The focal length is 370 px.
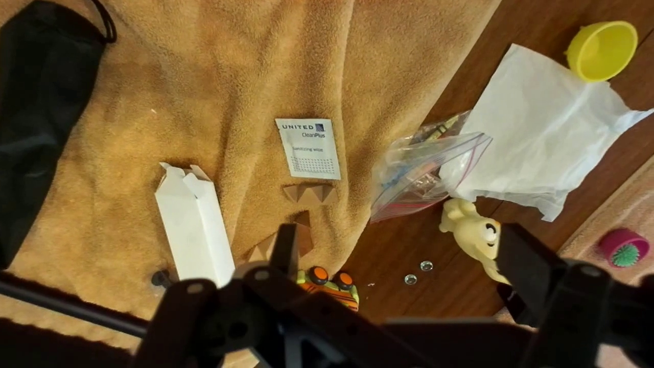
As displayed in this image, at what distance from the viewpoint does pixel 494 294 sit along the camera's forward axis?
2.017 ft

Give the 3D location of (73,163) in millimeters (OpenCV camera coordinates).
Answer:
(-273, -25, 401)

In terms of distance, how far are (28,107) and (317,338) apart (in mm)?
357

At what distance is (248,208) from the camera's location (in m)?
0.47

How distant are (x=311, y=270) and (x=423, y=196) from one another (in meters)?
0.20

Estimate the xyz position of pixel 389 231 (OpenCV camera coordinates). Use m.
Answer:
(0.083, 0.062, 0.521)

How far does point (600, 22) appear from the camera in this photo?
14.83 inches

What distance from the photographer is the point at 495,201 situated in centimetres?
50.5

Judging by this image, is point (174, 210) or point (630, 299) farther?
point (174, 210)

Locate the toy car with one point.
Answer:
[334,291]

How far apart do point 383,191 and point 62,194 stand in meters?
0.36

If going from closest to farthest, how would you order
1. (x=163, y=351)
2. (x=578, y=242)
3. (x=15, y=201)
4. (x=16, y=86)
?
(x=163, y=351), (x=16, y=86), (x=15, y=201), (x=578, y=242)

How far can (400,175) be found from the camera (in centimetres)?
40.4

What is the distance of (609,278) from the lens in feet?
0.37

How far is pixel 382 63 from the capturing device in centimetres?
38.2

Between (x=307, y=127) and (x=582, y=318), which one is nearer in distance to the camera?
(x=582, y=318)

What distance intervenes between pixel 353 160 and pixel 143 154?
230 mm

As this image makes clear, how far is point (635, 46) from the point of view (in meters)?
0.37
